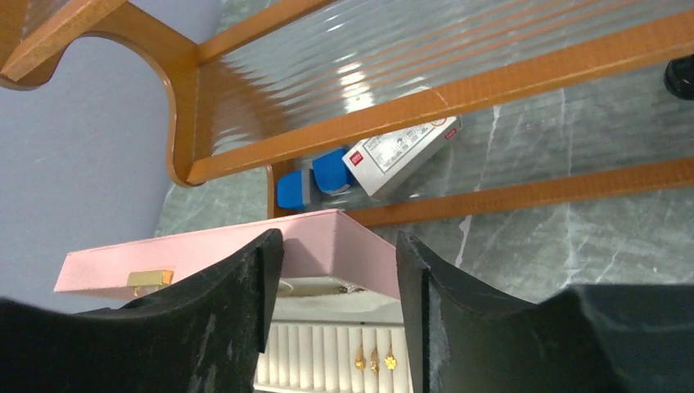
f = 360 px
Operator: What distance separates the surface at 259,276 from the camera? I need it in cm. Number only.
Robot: 12
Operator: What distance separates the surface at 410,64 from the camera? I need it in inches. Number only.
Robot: 10
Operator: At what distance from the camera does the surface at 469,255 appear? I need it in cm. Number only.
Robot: 35
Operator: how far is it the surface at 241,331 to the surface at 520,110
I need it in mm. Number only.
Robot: 336
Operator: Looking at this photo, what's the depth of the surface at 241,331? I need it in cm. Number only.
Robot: 10
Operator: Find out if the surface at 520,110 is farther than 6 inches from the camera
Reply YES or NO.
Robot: YES
